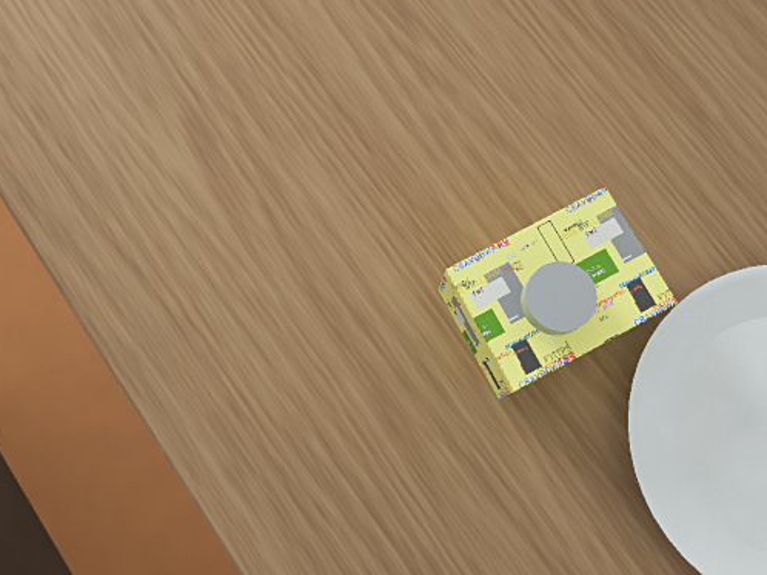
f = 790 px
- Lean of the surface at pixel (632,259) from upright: 90°
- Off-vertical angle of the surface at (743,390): 90°
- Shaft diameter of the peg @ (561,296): 1.1 inches
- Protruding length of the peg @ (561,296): 0.4 inches
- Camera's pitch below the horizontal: 78°
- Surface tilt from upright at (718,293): 66°
